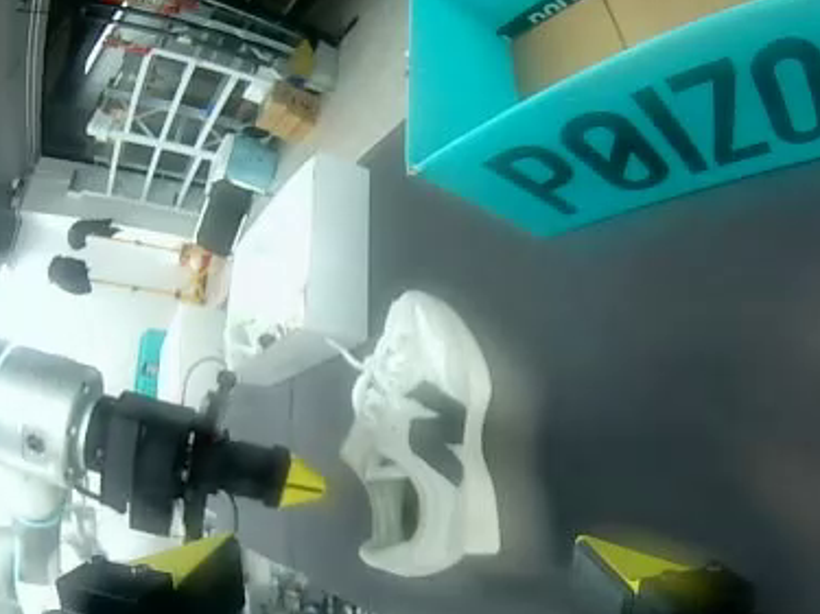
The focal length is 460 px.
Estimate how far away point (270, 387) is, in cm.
90.4
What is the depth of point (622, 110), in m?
0.219
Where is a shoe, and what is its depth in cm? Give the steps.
Location: (414, 446)
Edge pixels: (349, 437), (482, 429)
Apparent size = √((482 - 349)² + (437 - 429)²) = 133 px
Physical size ≈ 12.6 cm
Distance = focal length × physical size / apparent size = 460 × 12.6 / 133 = 43.6 cm
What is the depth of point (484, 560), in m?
0.423
